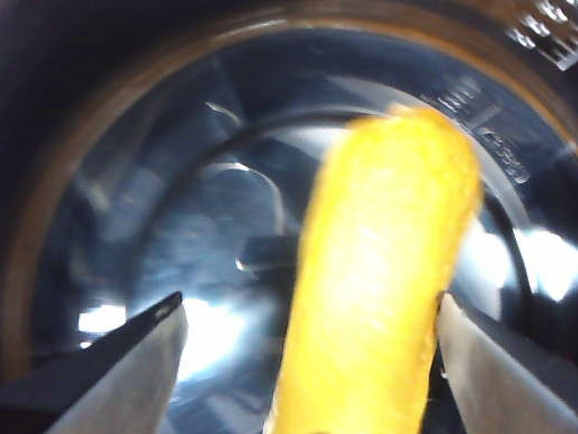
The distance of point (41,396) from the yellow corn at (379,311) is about 73 millimetres.
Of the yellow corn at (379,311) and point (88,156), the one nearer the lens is the yellow corn at (379,311).
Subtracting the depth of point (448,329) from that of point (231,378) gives 53 millimetres.
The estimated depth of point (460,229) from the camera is 124 millimetres.
